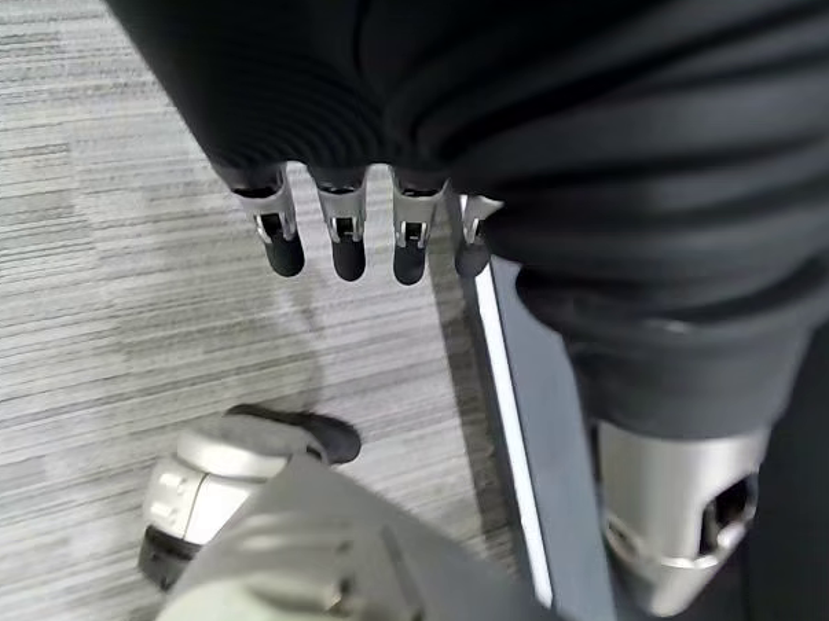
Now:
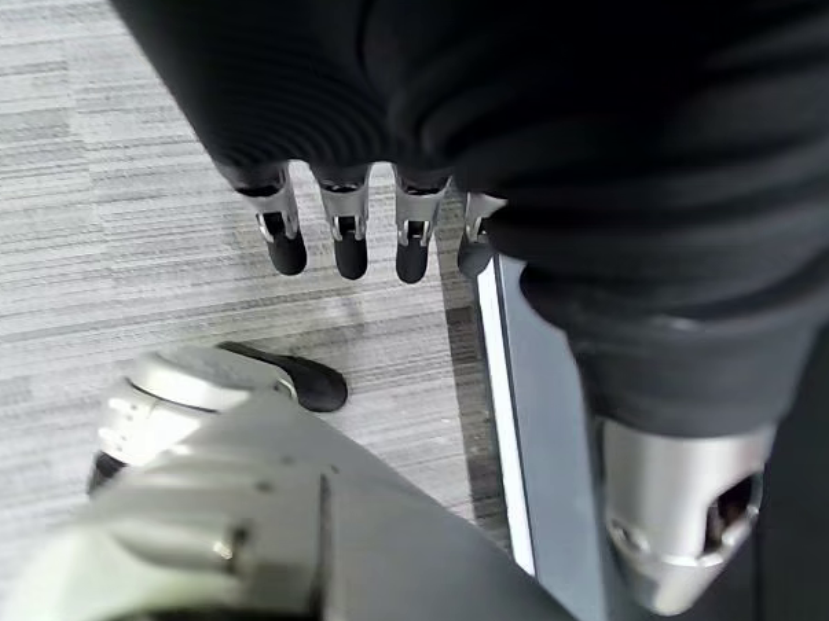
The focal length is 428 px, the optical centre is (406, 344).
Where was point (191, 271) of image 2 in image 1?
[203, 339]
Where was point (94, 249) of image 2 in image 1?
[104, 325]
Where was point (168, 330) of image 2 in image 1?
[182, 398]
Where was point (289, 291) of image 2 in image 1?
[299, 350]
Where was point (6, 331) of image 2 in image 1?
[16, 413]
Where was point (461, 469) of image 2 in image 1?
[471, 504]
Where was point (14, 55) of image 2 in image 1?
[12, 139]
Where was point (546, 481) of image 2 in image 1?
[558, 516]
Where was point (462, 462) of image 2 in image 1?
[472, 497]
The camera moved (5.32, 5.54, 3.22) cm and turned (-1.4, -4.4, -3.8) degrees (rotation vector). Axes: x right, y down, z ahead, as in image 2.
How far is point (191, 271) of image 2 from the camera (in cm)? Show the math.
Match in image 1: (203, 339)
Lens distortion: small
With the camera's turn undone = (203, 339) rotated by (1.4, 4.4, 3.8) degrees = (243, 317)
Parallax in x = 243 - 191 = 52 px
Pixels from centre = 243 - 406 = -163 px
Depth = (focal length · move right - pixels from centre · move ahead) / parallax = (428 · 5.32 - (-163) · 3.22) / 52 = (2276.96 - (-524.86)) / 52 = 2801.82 / 52 = 53.9 cm
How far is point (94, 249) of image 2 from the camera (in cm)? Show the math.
Match in image 1: (104, 325)
Lens distortion: small
With the camera's turn undone = (104, 325) rotated by (1.4, 4.4, 3.8) degrees = (152, 298)
Parallax in x = 152 - 94 = 58 px
Pixels from centre = 152 - 406 = -254 px
Depth = (focal length · move right - pixels from centre · move ahead) / parallax = (428 · 5.32 - (-254) · 3.22) / 58 = (2276.96 - (-817.88)) / 58 = 3094.84 / 58 = 53.4 cm
